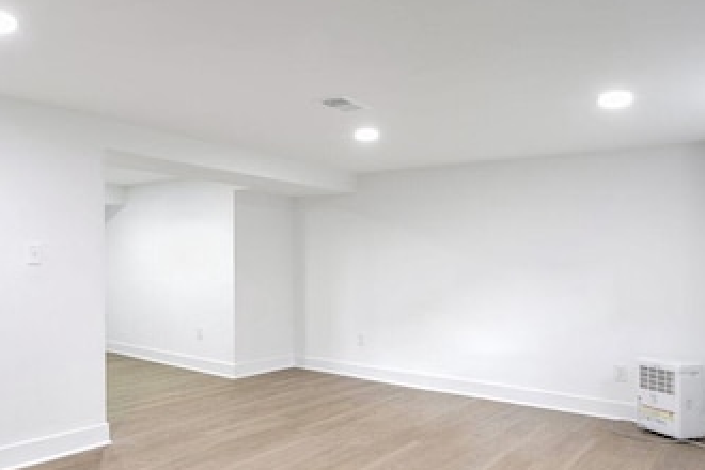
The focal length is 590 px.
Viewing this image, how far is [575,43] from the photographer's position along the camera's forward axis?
288cm

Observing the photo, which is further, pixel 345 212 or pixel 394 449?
pixel 345 212

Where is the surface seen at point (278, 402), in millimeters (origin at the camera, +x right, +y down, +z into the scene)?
(-721, 1589, 5466)

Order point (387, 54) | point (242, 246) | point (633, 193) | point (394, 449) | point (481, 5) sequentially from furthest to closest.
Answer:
point (242, 246)
point (633, 193)
point (394, 449)
point (387, 54)
point (481, 5)

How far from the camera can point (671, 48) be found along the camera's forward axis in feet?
9.76

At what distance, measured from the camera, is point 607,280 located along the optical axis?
215 inches

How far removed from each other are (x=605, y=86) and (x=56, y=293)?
141 inches

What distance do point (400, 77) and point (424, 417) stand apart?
305 centimetres

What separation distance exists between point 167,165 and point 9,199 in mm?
1369

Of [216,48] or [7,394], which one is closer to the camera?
[216,48]

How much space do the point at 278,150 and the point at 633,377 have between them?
3597 millimetres

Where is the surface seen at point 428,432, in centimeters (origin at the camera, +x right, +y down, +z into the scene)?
(56, 155, 468)

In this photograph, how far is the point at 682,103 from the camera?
3949 millimetres

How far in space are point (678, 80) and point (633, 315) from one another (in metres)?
2.49

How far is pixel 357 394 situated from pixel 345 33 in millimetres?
4147

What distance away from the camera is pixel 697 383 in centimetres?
484

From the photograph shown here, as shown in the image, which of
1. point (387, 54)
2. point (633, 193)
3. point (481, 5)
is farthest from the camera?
point (633, 193)

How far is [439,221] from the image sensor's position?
631 cm

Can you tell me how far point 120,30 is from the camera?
8.22 ft

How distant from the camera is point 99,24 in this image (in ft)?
7.98

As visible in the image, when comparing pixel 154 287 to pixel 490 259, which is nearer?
pixel 490 259

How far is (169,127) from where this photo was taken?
4249mm

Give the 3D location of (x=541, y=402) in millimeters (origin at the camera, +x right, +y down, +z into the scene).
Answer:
(1688, 1549, 5649)
